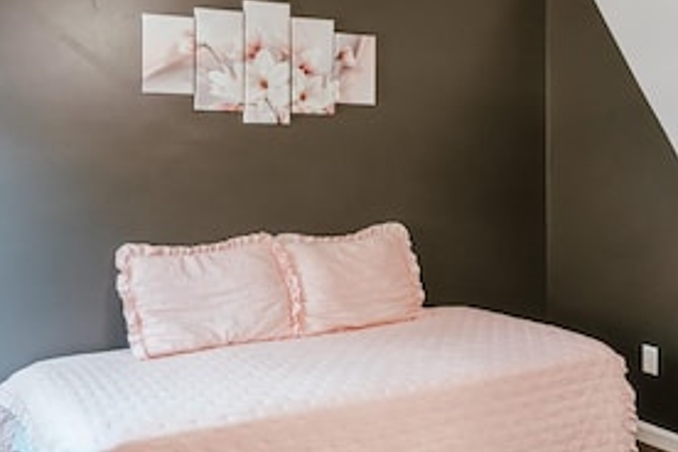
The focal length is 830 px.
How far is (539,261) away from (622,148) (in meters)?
0.78

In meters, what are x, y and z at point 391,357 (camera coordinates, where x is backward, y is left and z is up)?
(-2.99, -0.19, -0.46)

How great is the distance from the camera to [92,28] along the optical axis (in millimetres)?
3161

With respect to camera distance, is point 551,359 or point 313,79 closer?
point 551,359

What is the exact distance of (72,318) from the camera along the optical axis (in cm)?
322

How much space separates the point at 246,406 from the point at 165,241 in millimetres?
1075

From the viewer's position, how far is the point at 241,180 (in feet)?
11.5

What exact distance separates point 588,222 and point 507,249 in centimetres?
43

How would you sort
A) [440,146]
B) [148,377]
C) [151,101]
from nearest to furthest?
[148,377]
[151,101]
[440,146]

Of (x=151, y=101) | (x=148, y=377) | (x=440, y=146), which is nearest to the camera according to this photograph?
(x=148, y=377)

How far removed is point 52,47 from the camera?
311cm

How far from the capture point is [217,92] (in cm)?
343

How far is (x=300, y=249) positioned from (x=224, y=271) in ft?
1.20

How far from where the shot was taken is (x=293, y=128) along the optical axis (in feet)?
11.9

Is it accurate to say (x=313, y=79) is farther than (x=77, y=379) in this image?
Yes

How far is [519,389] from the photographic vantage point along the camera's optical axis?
2.86m

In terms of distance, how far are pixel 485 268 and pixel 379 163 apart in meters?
0.80

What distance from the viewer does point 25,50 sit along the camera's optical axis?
3.06 meters

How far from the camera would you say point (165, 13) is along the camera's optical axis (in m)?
3.29

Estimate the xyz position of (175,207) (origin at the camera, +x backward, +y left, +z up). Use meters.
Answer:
(-3.39, 0.66, 0.08)

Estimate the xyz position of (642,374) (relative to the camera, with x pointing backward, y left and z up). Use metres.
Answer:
(-3.80, -1.40, -0.68)

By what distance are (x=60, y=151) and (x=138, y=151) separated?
0.30 m
